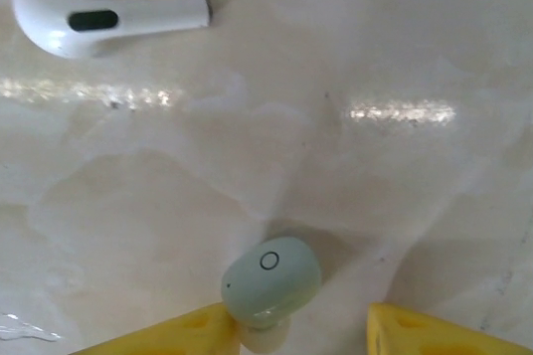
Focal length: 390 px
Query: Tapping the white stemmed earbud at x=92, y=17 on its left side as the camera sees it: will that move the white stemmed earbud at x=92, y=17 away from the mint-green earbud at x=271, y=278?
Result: no
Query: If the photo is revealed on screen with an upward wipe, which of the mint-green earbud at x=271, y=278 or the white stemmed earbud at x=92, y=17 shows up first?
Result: the mint-green earbud
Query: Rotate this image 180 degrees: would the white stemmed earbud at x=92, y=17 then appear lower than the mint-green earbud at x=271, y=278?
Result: yes
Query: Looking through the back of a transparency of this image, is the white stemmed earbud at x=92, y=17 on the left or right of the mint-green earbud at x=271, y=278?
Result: right
